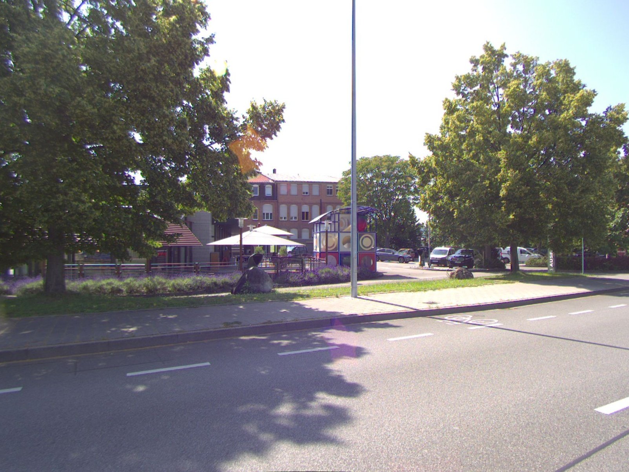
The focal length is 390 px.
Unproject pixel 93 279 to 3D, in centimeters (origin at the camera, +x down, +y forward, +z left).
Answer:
(166, 1528, 878)

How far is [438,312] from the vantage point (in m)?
8.92

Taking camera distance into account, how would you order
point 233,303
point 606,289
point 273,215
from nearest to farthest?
point 233,303, point 606,289, point 273,215

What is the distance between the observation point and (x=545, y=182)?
53.7 feet

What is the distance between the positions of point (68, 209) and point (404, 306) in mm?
7289

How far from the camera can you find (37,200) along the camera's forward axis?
7556 millimetres

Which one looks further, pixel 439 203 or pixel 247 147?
pixel 439 203

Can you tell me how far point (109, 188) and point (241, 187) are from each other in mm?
3486

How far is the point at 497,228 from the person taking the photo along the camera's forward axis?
18339mm

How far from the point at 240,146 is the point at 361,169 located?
47607 millimetres

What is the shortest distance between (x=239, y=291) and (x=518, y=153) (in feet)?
42.2

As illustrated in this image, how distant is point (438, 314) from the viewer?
28.2 ft

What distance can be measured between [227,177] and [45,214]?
443 cm

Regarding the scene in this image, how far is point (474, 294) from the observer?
36.4ft

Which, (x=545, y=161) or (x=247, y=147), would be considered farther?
(x=545, y=161)

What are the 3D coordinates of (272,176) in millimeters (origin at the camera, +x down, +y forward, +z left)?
(-10810, 72631, 7872)

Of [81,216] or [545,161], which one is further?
[545,161]

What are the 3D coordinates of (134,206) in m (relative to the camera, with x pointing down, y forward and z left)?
(-0.81, 10.96, 5.13)

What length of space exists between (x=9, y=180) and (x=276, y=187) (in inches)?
2463

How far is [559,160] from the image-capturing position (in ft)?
53.5

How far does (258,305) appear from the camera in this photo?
859 cm

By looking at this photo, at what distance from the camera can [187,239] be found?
68.8 ft

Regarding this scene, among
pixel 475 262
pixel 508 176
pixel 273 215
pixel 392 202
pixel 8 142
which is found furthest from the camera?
pixel 273 215
